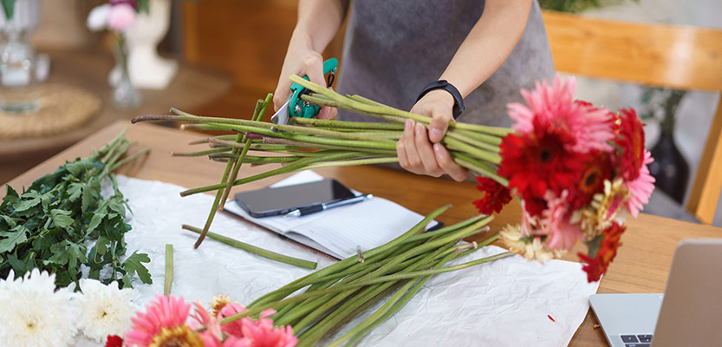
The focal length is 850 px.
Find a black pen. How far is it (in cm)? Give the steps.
Position in the image: (326, 206)
Opposite edges: (283, 216), (373, 195)
Apparent span = √((373 - 283)² + (216 - 195)²) = 92 px
True span ≈ 11.8 cm
Depth = focal length × true span / apparent span = 850 × 11.8 / 92 = 109.0 cm
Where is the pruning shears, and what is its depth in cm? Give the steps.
Position in the image: (299, 103)
Opposite edges: (274, 129), (337, 60)
Apparent span = √((337 - 274)² + (129 - 60)²) = 93 px
True span ≈ 10.4 cm
Depth = focal length × true span / apparent span = 850 × 10.4 / 93 = 95.1 cm
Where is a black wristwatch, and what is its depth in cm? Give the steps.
Position in the image: (447, 88)
Opposite edges: (427, 84), (463, 104)
Apparent span = √((463 - 427)² + (104 - 84)²) = 41 px
True span ≈ 4.6 cm
Depth = focal length × true span / apparent span = 850 × 4.6 / 41 = 95.4 cm
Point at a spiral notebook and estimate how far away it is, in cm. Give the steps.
Position in the image: (338, 224)
Opposite edges: (224, 208), (435, 225)
Apparent span = √((435 - 224)² + (225 - 208)²) = 212 px
True span ≈ 26.5 cm
Depth = focal length × true span / apparent span = 850 × 26.5 / 212 = 106.2 cm
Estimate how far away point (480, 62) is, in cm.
102.9
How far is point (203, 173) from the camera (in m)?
1.225
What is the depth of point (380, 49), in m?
1.298
